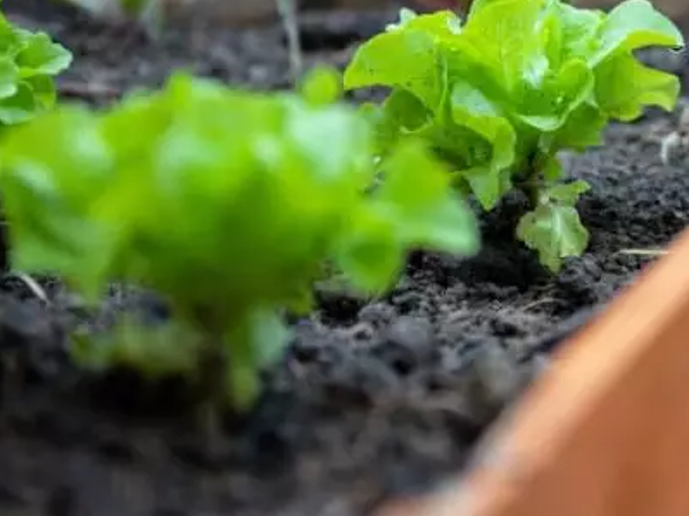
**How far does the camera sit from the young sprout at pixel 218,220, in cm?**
Around 76.2 centimetres

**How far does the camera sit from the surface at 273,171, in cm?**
Around 76.1 centimetres

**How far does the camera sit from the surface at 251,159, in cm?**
Around 76.0 centimetres

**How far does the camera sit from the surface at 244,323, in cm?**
Around 78.6 centimetres

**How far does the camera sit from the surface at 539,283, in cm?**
Around 97.6 centimetres

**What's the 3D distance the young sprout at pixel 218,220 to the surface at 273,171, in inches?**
Around 0.9 inches

